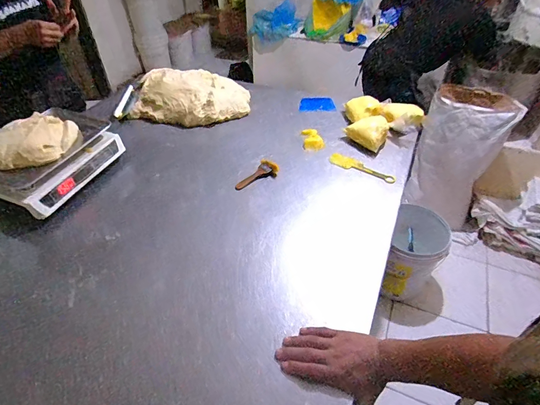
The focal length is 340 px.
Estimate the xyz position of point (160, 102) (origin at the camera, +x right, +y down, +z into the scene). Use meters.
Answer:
(-0.355, -0.325, 1.104)

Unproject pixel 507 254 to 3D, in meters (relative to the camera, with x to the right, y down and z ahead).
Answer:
(1.152, 0.252, 1.701)

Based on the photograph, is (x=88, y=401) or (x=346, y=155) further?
(x=346, y=155)

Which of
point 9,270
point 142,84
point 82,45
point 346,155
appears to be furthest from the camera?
point 82,45

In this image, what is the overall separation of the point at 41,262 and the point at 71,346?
226mm

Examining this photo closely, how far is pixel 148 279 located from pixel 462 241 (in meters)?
1.579

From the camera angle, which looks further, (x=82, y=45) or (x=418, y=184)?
(x=82, y=45)

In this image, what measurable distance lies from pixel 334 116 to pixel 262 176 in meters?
0.345

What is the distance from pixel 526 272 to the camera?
65.47 inches

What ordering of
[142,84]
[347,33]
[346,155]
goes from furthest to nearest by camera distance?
[347,33], [142,84], [346,155]

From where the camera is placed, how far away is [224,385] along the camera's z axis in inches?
22.36

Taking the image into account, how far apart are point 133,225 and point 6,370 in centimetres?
35.8

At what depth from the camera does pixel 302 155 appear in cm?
100.7

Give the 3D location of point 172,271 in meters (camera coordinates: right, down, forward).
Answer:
(-0.206, 0.146, 0.719)

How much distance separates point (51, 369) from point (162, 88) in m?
0.863

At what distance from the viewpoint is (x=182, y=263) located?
0.733m

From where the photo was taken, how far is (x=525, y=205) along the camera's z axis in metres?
1.597

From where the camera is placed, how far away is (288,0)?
203.1 cm

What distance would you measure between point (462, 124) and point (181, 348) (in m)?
1.428

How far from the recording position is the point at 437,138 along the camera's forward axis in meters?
1.627

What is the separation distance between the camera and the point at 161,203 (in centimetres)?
87.5

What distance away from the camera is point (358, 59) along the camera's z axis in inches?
74.83

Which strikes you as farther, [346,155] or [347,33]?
[347,33]
